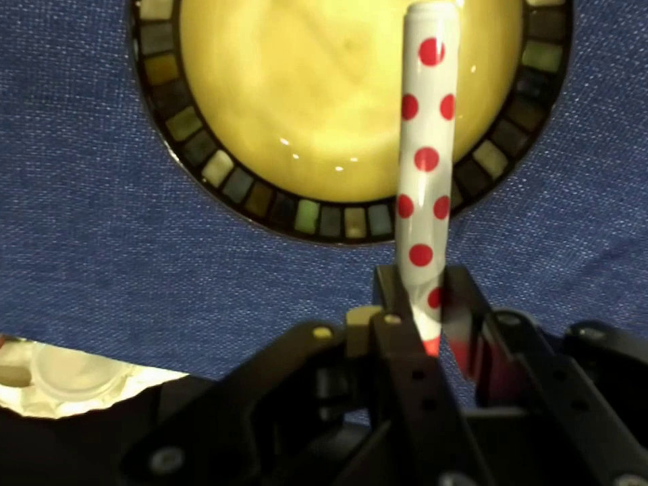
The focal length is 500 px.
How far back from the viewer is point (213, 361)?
42.6 cm

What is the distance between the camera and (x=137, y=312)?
39.4 cm

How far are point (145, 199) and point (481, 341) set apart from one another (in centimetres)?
26.7

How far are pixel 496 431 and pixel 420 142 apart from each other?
9.3 centimetres

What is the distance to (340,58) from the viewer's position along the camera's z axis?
0.891 feet

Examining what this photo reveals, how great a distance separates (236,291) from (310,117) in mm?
157

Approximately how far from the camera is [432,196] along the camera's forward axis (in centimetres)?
16.0

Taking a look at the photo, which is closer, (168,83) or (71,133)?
(168,83)

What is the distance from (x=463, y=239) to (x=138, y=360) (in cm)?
28.7

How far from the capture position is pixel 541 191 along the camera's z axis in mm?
328

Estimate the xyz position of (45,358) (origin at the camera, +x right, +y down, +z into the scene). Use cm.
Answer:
(-31.3, 13.0, 56.2)

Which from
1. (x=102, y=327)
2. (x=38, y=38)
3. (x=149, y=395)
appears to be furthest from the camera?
(x=149, y=395)

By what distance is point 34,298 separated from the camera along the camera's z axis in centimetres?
38.7

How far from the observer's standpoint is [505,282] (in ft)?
1.225

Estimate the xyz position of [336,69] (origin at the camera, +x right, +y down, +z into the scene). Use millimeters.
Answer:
(7, -96, 275)

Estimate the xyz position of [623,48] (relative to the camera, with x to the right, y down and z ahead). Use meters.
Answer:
(0.167, -0.109, 0.275)

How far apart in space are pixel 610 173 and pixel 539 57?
0.412 feet

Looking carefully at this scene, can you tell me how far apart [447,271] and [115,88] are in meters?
0.230

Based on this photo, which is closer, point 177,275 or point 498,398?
point 498,398

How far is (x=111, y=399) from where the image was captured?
630 millimetres

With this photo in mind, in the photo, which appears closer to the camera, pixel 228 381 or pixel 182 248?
pixel 228 381

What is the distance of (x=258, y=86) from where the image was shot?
0.898ft

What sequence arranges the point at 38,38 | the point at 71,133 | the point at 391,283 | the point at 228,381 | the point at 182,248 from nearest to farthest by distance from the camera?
the point at 228,381
the point at 391,283
the point at 38,38
the point at 71,133
the point at 182,248
